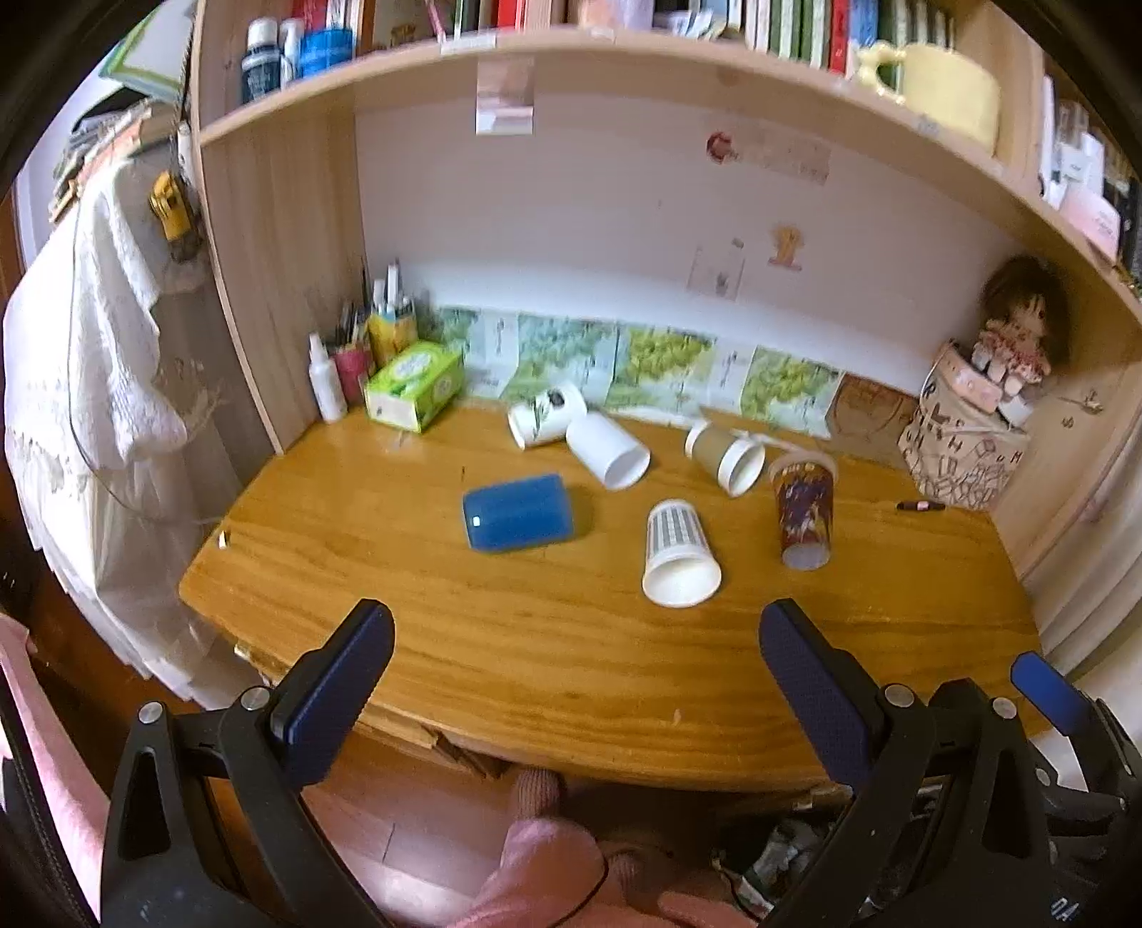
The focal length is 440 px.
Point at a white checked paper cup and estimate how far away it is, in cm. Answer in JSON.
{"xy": [677, 552], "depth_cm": 36.0}
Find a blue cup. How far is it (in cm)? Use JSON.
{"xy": [514, 511], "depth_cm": 40.6}
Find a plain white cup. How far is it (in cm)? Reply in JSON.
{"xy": [607, 450], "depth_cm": 47.6}
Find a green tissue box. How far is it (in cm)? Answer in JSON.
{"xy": [415, 386], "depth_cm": 53.4}
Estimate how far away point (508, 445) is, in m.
0.551
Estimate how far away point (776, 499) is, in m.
0.459
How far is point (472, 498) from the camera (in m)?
0.409
